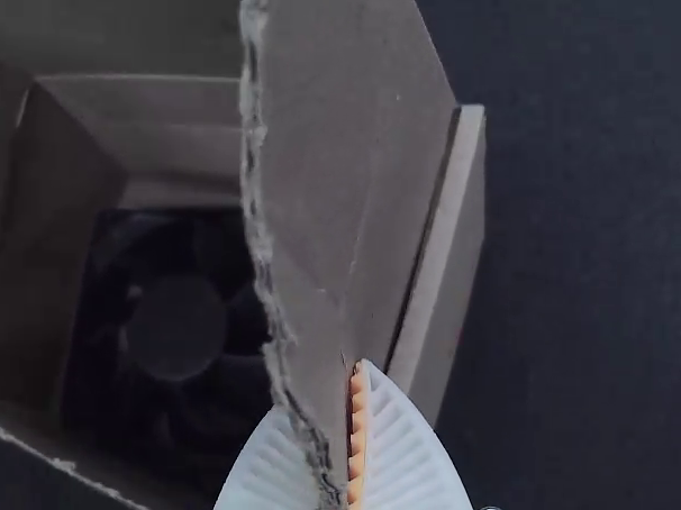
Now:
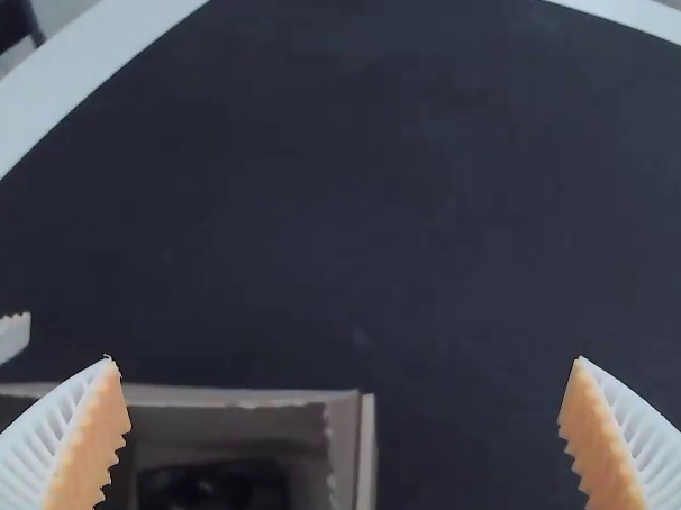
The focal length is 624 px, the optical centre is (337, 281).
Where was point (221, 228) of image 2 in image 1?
out of view
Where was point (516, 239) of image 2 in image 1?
out of view
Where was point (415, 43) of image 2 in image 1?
out of view
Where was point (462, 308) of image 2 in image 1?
[548, 24]
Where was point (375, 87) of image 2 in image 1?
out of view
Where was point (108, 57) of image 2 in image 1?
out of view
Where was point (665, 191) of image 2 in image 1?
out of view
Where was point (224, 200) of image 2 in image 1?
out of view
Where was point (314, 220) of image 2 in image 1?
out of view
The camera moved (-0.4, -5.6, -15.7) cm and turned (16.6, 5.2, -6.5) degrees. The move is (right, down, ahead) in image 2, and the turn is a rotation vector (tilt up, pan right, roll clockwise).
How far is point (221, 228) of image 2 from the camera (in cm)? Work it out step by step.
Same point in image 1: out of view, so can't triangulate
Depth by eye ≈ 54.4 cm
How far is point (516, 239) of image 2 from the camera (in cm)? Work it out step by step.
Same point in image 1: out of view, so can't triangulate
Depth by eye ≈ 50.8 cm
